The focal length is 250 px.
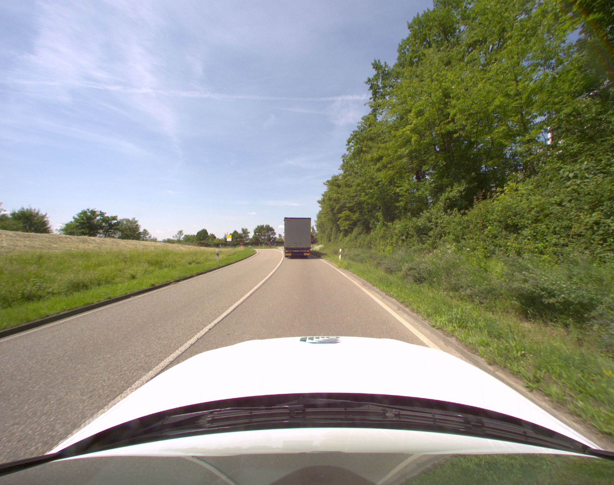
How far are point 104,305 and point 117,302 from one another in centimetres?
34

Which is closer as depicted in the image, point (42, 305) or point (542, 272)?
point (542, 272)

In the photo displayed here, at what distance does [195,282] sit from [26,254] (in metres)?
6.09

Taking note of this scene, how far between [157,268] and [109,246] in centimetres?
550

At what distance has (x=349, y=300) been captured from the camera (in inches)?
255

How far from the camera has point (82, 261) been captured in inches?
428

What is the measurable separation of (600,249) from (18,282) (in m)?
14.1

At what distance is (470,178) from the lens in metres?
11.0

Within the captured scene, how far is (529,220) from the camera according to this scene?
20.4 ft

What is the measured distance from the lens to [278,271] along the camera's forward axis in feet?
44.6

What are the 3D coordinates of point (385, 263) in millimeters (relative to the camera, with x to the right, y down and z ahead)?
(4214, 1085, 12973)

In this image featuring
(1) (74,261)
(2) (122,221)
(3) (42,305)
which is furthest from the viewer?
(2) (122,221)

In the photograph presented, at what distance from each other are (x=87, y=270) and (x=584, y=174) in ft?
50.5

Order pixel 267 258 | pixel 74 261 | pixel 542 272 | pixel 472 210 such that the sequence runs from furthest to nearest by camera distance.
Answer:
pixel 267 258 → pixel 74 261 → pixel 472 210 → pixel 542 272

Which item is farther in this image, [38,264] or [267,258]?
[267,258]

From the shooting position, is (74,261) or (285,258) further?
(285,258)

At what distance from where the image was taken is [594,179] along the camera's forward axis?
17.8ft

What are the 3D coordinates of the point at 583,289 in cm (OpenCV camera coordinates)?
(434, 72, 369)

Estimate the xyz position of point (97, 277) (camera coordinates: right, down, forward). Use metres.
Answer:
(-8.14, 1.35, 10.00)

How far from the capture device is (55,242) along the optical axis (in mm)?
13559

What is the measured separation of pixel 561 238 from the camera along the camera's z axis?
551 centimetres

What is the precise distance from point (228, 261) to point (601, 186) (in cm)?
1900

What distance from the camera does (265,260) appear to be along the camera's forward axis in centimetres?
2228
